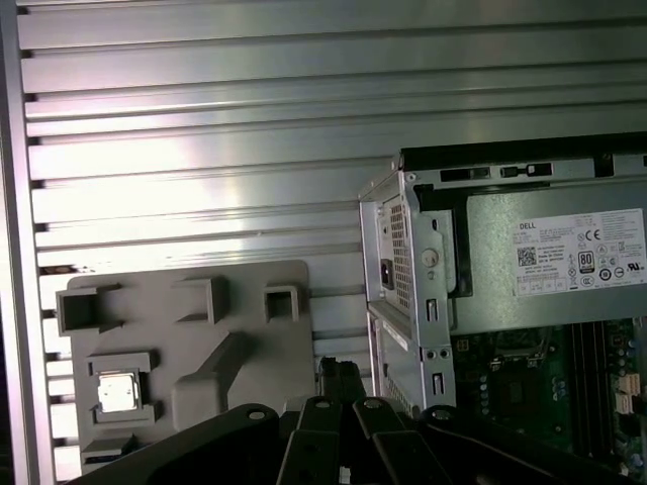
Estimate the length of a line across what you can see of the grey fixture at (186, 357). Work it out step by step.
Actual span ≈ 21.9 cm
Opposite edges: (73, 377), (311, 336)
Span in pixels = √((311 − 73)² + (377 − 336)²) = 242 px
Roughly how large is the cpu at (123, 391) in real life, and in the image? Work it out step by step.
Actual span ≈ 3.4 cm
Opposite edges: (98, 393), (138, 391)
Span in pixels = √((138 − 98)² + (393 − 391)²) = 40 px
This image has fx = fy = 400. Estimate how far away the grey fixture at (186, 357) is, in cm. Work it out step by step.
Distance = focal length × actual span ÷ span in pixels = 400 × 21.9 ÷ 242 = 36.2 cm
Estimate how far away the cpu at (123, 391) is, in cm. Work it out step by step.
Distance = focal length × actual span ÷ span in pixels = 400 × 3.4 ÷ 40 = 34.0 cm
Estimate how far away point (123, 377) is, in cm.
34.9
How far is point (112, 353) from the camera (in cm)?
36.0
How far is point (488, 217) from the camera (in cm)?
21.9
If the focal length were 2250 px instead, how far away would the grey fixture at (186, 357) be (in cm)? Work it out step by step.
Distance = focal length × actual span ÷ span in pixels = 2250 × 21.9 ÷ 242 = 203.6 cm
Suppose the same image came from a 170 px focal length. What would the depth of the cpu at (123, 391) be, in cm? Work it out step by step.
Distance = focal length × actual span ÷ span in pixels = 170 × 3.4 ÷ 40 = 14.4 cm
